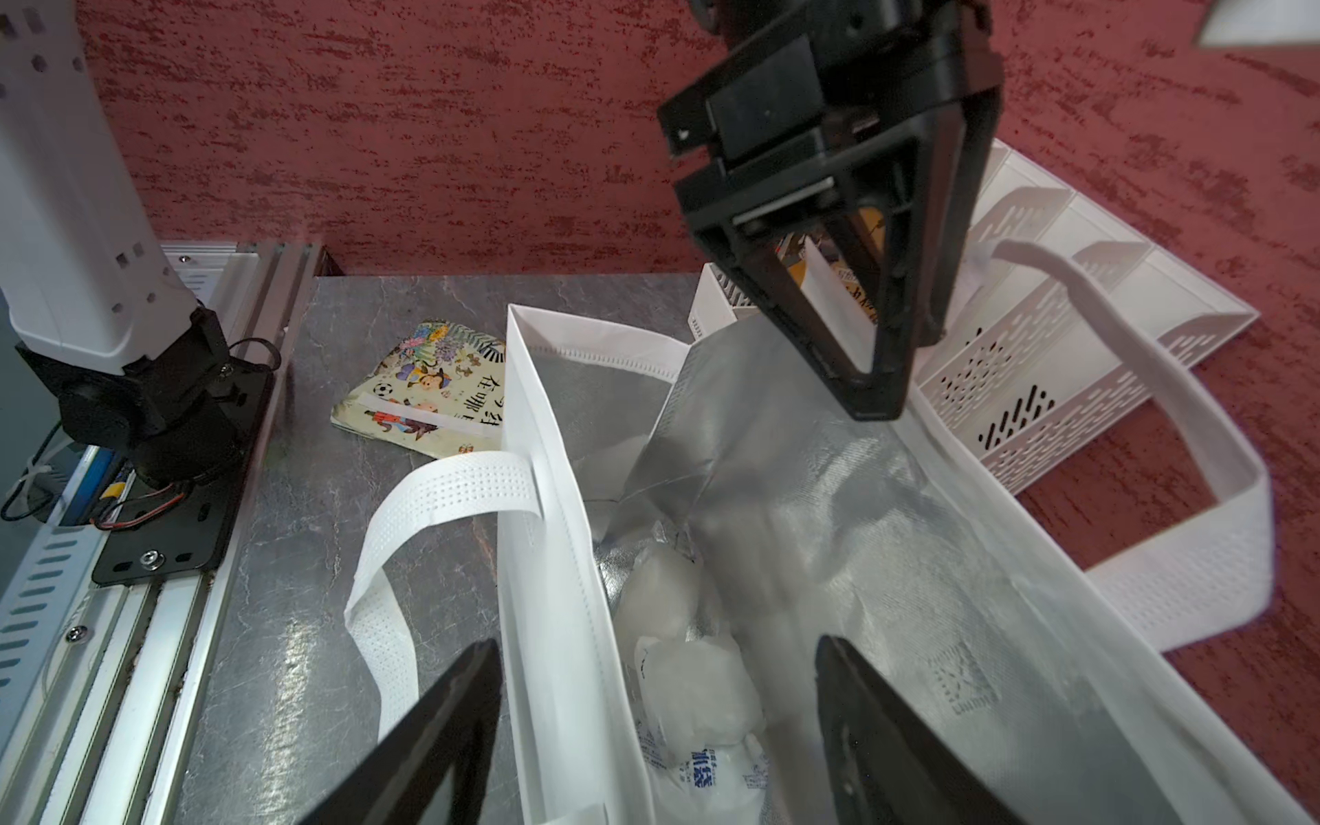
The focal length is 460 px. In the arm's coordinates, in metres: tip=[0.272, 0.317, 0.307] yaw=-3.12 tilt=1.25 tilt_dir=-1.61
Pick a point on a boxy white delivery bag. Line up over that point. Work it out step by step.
Boxy white delivery bag: pixel (845, 528)
Spot straight below the gripper: (634, 703)
Gap right in the picture: about 0.121 m
Gap up in the picture: about 0.098 m
Picture right, in the arm's axes = (cos(yaw), sin(yaw)) = (cos(-3.12), sin(-3.12)) = (-1.000, -0.022)
Picture up, in the arm's axes = (-sin(yaw), cos(yaw)) = (0.022, -1.000)
Move = gap right * picture right + gap up * picture up = 0.121 * (-1.000, -0.022) + 0.098 * (0.022, -1.000) = (-0.119, -0.101) m
New position = tip + move = (0.272, 0.317) + (-0.119, -0.101) = (0.153, 0.216) m
Distance to move = sqrt((-0.119)^2 + (-0.101)^2) = 0.156 m
Lined up before moving (within 0.02 m)? 0.156 >= 0.02, so no
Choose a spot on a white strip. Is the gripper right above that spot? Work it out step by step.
White strip: pixel (478, 482)
Spot straight below the gripper: (634, 703)
Gap right in the picture: about -0.057 m
Gap up in the picture: about 0.071 m
Picture right, in the arm's axes = (cos(yaw), sin(yaw)) = (cos(-3.12), sin(-3.12)) = (-1.000, -0.022)
Picture up, in the arm's axes = (-sin(yaw), cos(yaw)) = (0.022, -1.000)
Move = gap right * picture right + gap up * picture up = -0.057 * (-1.000, -0.022) + 0.071 * (0.022, -1.000) = (0.059, -0.070) m
New position = tip + move = (0.272, 0.317) + (0.059, -0.070) = (0.331, 0.247) m
Distance to move = sqrt(0.059^2 + (-0.070)^2) = 0.092 m
Lined up (within 0.02 m)? 0.092 >= 0.02, so no
